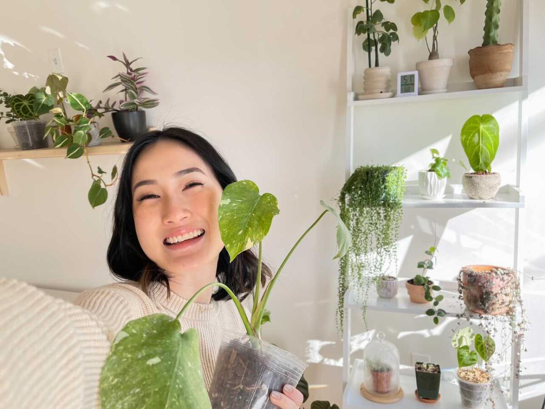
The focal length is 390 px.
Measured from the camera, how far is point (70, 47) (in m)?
2.18

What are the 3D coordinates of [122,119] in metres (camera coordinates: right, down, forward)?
(-0.74, -0.42, 1.92)

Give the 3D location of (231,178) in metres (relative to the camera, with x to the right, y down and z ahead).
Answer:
(-0.10, -0.06, 0.93)

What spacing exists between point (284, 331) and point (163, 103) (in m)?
1.34

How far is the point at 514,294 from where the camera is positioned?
1.37m

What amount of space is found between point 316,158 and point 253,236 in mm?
1214

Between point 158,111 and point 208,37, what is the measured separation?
46 cm

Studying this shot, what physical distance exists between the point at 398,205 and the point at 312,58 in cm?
79

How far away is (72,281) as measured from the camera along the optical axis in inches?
95.0

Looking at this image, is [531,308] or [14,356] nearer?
[14,356]

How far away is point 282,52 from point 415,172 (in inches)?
32.1

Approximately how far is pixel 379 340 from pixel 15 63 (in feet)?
8.34

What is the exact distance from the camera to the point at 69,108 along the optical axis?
2.25 metres

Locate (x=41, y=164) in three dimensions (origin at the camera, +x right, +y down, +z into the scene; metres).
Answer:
(-1.42, -0.24, 2.38)

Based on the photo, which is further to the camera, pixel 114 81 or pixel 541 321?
pixel 114 81

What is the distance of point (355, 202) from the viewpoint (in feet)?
4.93

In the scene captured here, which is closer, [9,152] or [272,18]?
[272,18]

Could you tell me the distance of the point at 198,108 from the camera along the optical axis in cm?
198

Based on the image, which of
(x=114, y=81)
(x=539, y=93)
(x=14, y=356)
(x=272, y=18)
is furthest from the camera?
(x=114, y=81)

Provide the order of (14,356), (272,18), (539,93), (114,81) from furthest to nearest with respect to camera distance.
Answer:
(114,81)
(272,18)
(539,93)
(14,356)

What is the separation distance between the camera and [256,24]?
1.82 m

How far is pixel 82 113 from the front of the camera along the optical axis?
192 cm

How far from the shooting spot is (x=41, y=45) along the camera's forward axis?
2.24 meters
